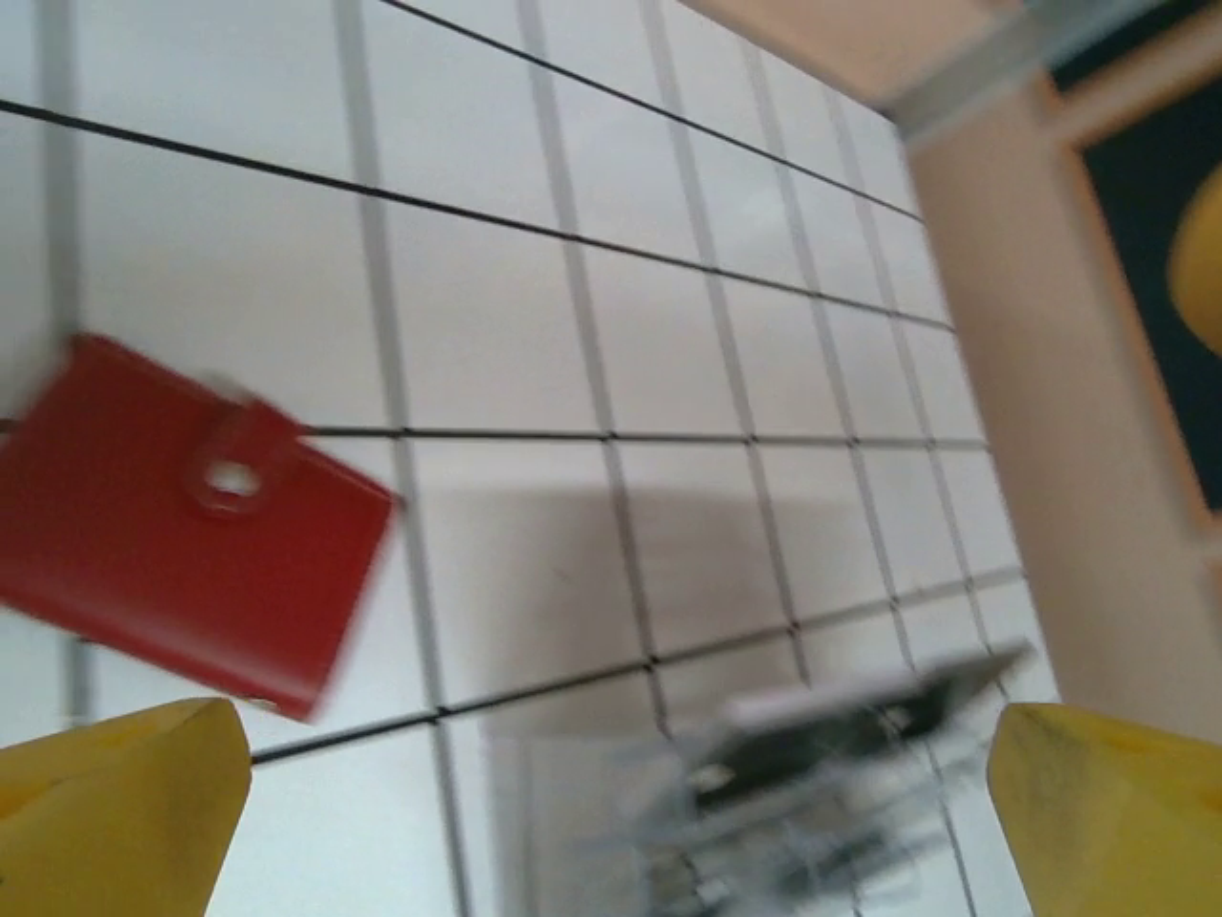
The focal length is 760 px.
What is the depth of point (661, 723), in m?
0.315
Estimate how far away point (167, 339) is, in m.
0.234
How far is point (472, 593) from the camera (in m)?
0.277
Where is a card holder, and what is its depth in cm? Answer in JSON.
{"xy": [193, 545], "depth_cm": 20.8}
